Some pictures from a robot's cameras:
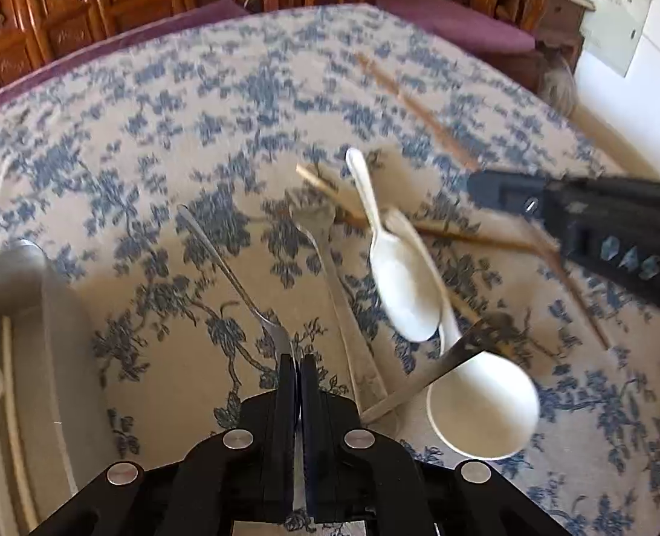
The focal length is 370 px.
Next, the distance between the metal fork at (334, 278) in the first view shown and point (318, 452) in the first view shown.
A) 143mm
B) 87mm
A) 143mm
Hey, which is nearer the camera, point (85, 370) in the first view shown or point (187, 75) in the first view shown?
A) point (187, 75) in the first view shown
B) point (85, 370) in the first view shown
B) point (85, 370) in the first view shown
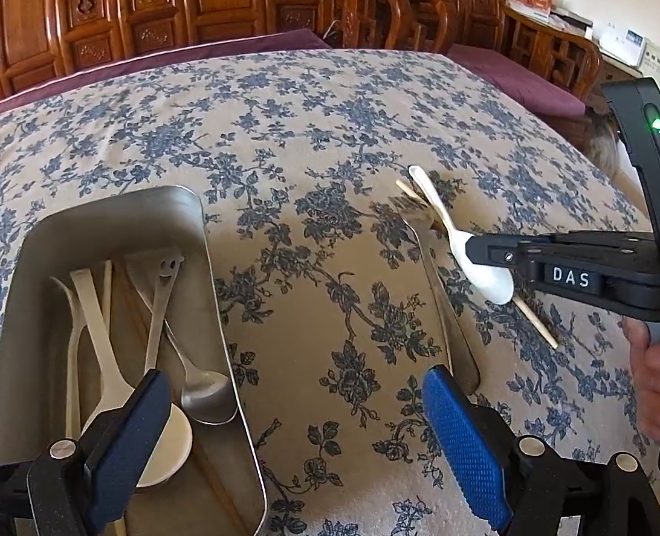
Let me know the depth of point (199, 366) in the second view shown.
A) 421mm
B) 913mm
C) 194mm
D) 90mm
C) 194mm
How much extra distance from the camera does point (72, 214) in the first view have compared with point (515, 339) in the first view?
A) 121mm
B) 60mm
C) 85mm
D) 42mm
D) 42mm
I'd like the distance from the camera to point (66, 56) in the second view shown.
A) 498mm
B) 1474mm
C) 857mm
C) 857mm
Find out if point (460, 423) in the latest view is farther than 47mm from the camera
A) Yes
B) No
A) Yes
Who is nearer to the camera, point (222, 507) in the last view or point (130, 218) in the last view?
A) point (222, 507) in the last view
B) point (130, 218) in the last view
A) point (222, 507) in the last view
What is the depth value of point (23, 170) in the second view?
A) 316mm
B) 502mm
A) 316mm
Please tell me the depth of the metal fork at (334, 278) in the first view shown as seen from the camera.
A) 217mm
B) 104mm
A) 217mm
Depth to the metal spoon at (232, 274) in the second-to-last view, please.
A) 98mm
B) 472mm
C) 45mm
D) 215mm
D) 215mm
